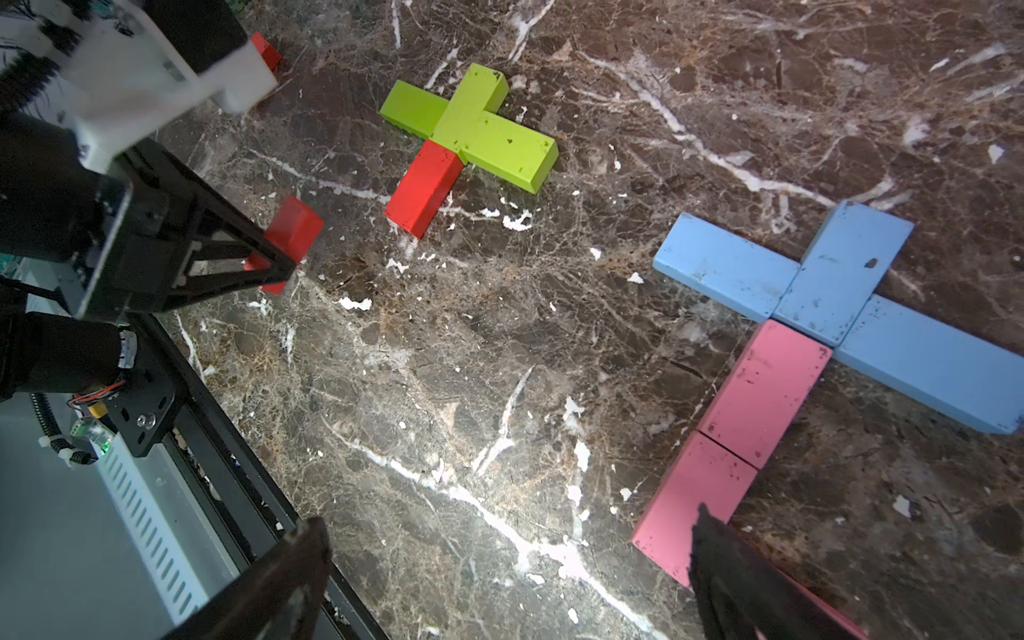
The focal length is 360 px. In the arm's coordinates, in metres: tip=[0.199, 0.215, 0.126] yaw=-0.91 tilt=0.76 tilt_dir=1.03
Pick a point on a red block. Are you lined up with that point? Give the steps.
Red block: pixel (435, 169)
Where the gripper would land if lowered vertically: (575, 475)
Error right in the image ≈ -0.088 m
Error up in the image ≈ 0.188 m
Image right, in the arm's axes = (cos(yaw), sin(yaw)) = (cos(-0.91), sin(-0.91)) = (0.614, -0.790)
Image up, in the arm's axes = (-sin(yaw), cos(yaw)) = (0.790, 0.614)
Move = error right * image right + error up * image up = -0.088 * (0.614, -0.790) + 0.188 * (0.790, 0.614) = (0.094, 0.185) m
Target = tip + move = (0.199, 0.215) + (0.094, 0.185) = (0.293, 0.400) m
Length of the move = sqrt(0.094^2 + 0.185^2) = 0.208 m
Lined up (within 0.02 m)? 0.208 >= 0.02, so no
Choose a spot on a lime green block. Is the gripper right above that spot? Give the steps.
Lime green block: pixel (414, 110)
Where the gripper would land if lowered vertically: (575, 475)
Error right in the image ≈ -0.109 m
Error up in the image ≈ 0.239 m
Image right, in the arm's axes = (cos(yaw), sin(yaw)) = (cos(-0.91), sin(-0.91)) = (0.614, -0.790)
Image up, in the arm's axes = (-sin(yaw), cos(yaw)) = (0.790, 0.614)
Move = error right * image right + error up * image up = -0.109 * (0.614, -0.790) + 0.239 * (0.790, 0.614) = (0.122, 0.233) m
Target = tip + move = (0.199, 0.215) + (0.122, 0.233) = (0.321, 0.448) m
Length of the move = sqrt(0.122^2 + 0.233^2) = 0.263 m
Lined up (within 0.02 m)? 0.263 >= 0.02, so no
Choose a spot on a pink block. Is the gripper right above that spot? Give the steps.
Pink block: pixel (762, 394)
Where the gripper would land if lowered vertically: (575, 475)
Error right in the image ≈ 0.091 m
Error up in the image ≈ 0.040 m
Image right, in the arm's axes = (cos(yaw), sin(yaw)) = (cos(-0.91), sin(-0.91)) = (0.614, -0.790)
Image up, in the arm's axes = (-sin(yaw), cos(yaw)) = (0.790, 0.614)
Move = error right * image right + error up * image up = 0.091 * (0.614, -0.790) + 0.040 * (0.790, 0.614) = (0.087, -0.047) m
Target = tip + move = (0.199, 0.215) + (0.087, -0.047) = (0.286, 0.168) m
Length of the move = sqrt(0.087^2 + (-0.047)^2) = 0.099 m
Lined up (within 0.02 m)? 0.099 >= 0.02, so no
